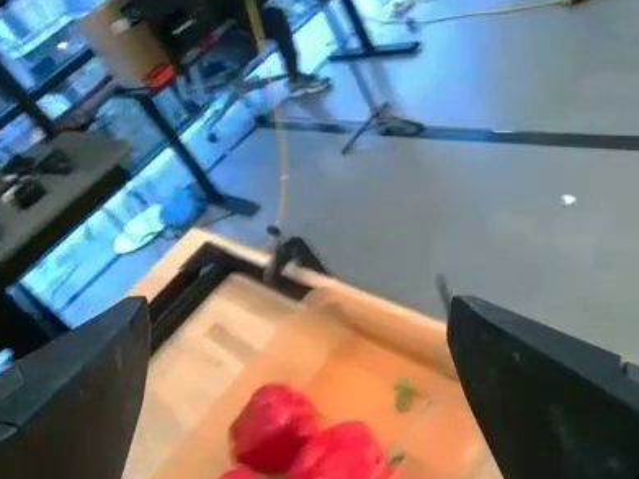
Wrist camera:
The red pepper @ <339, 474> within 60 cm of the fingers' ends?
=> yes
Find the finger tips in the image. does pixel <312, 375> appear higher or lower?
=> lower
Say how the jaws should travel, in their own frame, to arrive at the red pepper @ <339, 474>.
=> right by 4.3 cm / down by 23.3 cm / forward by 18.9 cm
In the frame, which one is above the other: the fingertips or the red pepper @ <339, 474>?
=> the fingertips
